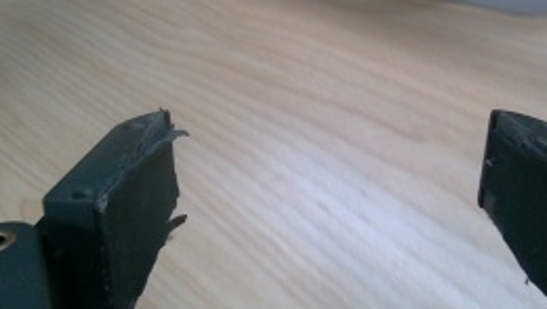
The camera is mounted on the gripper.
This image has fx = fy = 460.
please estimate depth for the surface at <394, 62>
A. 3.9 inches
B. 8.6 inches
B. 8.6 inches
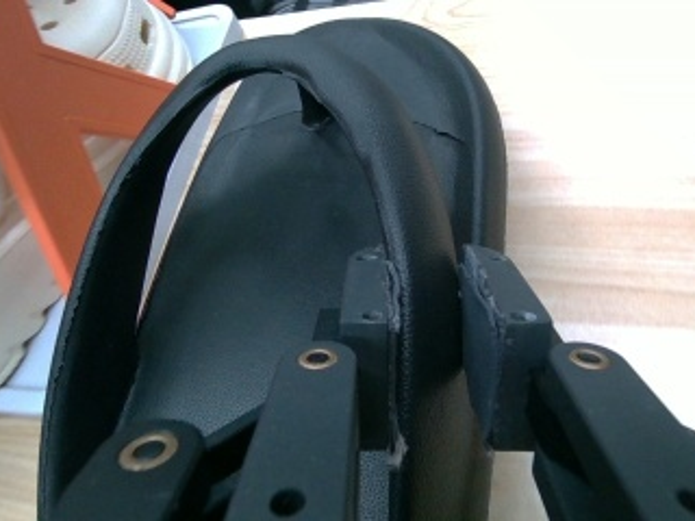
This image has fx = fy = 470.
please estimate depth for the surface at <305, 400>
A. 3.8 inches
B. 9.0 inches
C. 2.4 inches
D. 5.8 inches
C. 2.4 inches
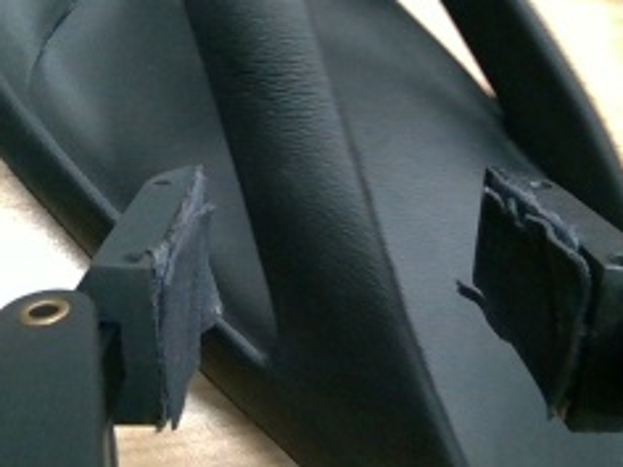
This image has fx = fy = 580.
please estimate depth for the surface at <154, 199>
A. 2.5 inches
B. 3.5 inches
B. 3.5 inches
